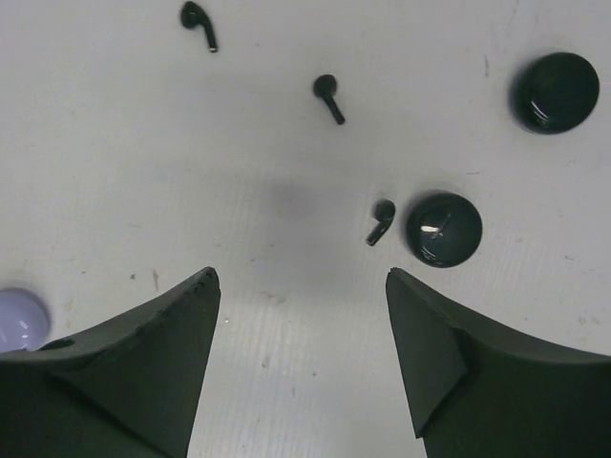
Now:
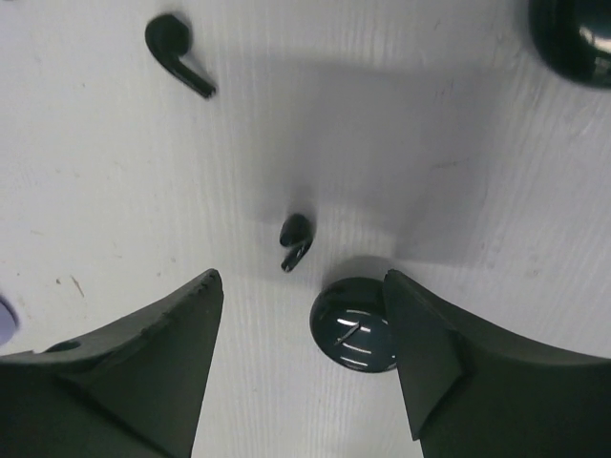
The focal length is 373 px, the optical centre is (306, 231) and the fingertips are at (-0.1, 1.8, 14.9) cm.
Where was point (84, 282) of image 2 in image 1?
[165, 276]
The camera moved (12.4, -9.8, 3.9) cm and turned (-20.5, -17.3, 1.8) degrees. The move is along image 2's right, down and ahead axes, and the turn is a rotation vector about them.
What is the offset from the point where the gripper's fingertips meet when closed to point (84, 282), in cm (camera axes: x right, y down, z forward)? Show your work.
In image 1: (165, 276)
Lens distortion: small
Without the rotation = (165, 276) rotated by (20.5, 17.3, -1.8) degrees = (283, 144)
Disparity in x = 283 - 84 = 199 px
Pixels from centre = 283 - 306 = -23 px
Depth = (focal length · move right - pixels from centre · move ahead) / disparity = (373 · 12.4 - (-23) · 3.9) / 199 = (4625.2 - (-89.7)) / 199 = 4714.9 / 199 = 23.7 cm
Right of the camera ≈ -14.3 cm
Down from the camera ≈ 3.3 cm
From the fingertips = (right, down, depth) - fingertips = (-14.3, 3.3, 23.7) - (-0.1, 1.8, 14.9) = (-14.2, 1.5, 8.8) cm
If I closed now, would that point be between the fingertips? no
